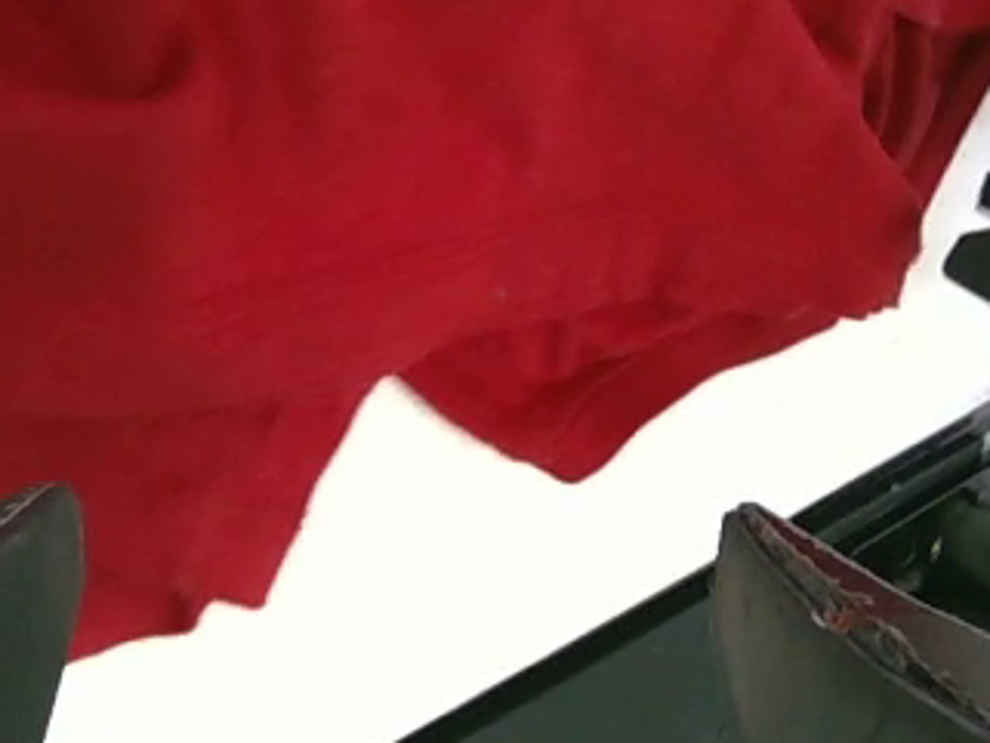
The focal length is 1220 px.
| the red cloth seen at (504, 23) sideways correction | Right: 17 mm |
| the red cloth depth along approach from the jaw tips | 123 mm |
